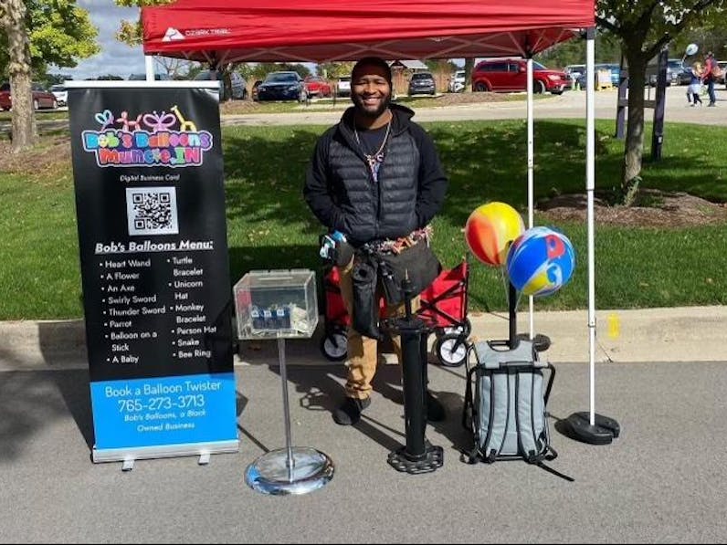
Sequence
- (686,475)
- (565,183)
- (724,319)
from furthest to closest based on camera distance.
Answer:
1. (565,183)
2. (724,319)
3. (686,475)

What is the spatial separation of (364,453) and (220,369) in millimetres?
912

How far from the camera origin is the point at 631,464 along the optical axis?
3.83 meters

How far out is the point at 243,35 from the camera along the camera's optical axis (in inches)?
160

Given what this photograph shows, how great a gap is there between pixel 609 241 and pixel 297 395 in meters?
3.96

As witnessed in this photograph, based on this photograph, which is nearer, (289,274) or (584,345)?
(289,274)

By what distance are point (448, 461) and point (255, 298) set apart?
4.38ft

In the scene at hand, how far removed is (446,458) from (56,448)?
219 cm

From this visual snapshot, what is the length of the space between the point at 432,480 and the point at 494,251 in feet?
4.29

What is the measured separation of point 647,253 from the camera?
6981 millimetres

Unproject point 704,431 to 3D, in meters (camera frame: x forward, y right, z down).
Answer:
(4.18, 1.91, 0.89)

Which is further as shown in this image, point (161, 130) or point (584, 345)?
point (584, 345)

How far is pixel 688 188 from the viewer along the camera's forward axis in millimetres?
9649

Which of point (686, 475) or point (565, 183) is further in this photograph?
point (565, 183)

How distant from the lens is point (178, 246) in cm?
396

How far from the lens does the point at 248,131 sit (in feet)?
49.0

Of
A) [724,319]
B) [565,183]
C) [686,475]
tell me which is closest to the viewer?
[686,475]

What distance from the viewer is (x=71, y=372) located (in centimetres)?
541

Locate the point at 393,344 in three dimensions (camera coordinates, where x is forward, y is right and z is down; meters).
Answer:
(4.68, 0.19, 0.45)

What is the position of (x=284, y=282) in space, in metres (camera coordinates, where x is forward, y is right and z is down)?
(3.70, -0.39, 0.05)

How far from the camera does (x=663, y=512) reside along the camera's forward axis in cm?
336

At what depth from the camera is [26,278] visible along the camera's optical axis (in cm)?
683

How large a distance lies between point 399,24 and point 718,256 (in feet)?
14.2
